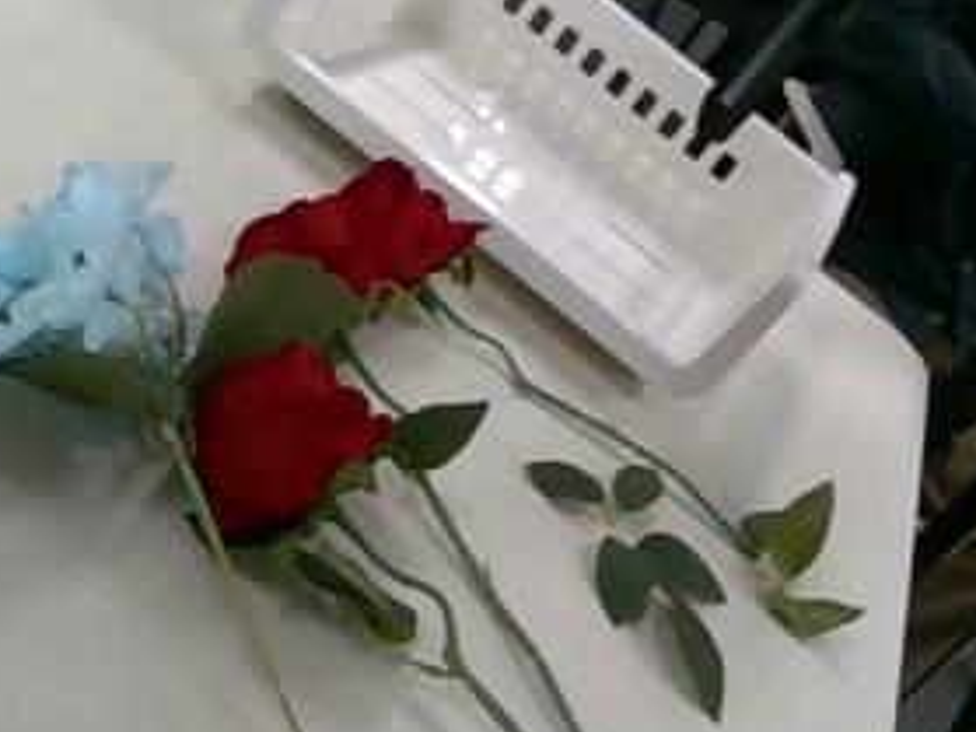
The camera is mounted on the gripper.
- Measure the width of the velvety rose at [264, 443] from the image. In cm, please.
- 7.0cm
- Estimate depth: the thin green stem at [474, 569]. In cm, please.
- 63.7cm
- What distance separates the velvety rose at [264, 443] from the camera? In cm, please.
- 53.9cm
